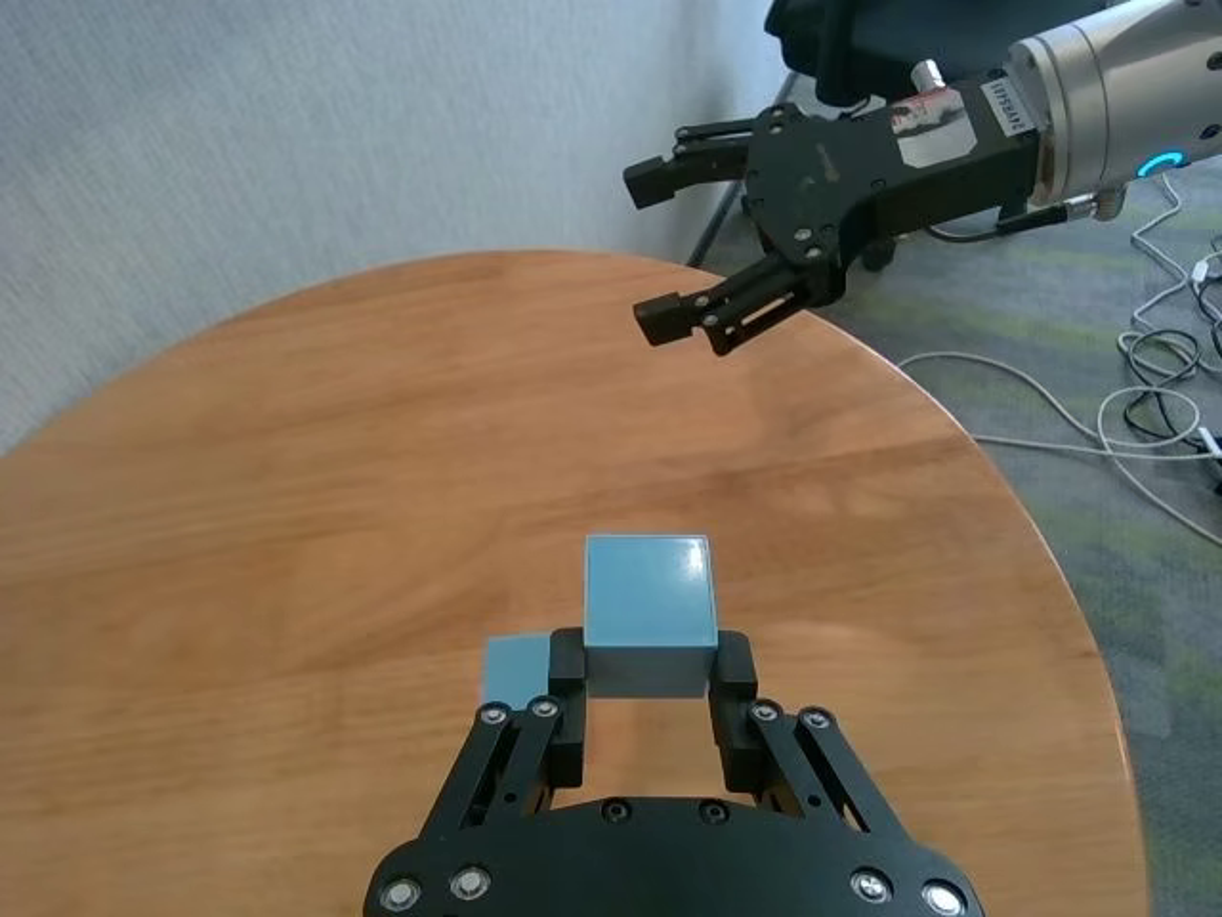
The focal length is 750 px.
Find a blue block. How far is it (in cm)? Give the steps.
Pixel: (652, 610)
Edge pixels: (651, 535), (651, 696)
Size in pixels = 696 - 535 = 161 px
Real size: about 3.8 cm
Depth = focal length * real size / size in pixels = 750 * 3.8 / 161 = 17.7 cm
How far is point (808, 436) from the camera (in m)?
0.384
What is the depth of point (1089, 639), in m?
0.298
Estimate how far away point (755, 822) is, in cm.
10.8
